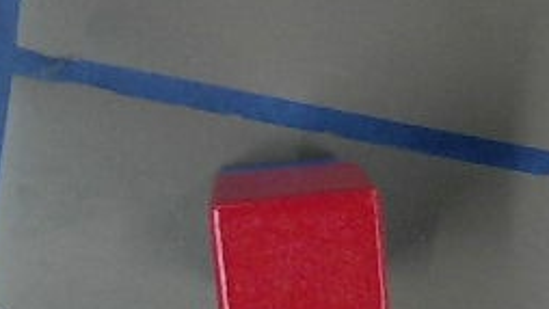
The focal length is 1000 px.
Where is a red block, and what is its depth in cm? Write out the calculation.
Location: (297, 227)
Edges: (215, 269), (382, 252)
Size in the image = sqrt((382 - 215)**2 + (269 - 252)**2) = 168 px
Physical size ~ 5.4 cm
Distance from the camera = focal length * physical size / size in the image = 1000 * 5.4 / 168 = 32.1 cm
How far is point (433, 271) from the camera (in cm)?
39.5
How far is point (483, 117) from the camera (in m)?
0.380
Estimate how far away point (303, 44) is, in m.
0.368
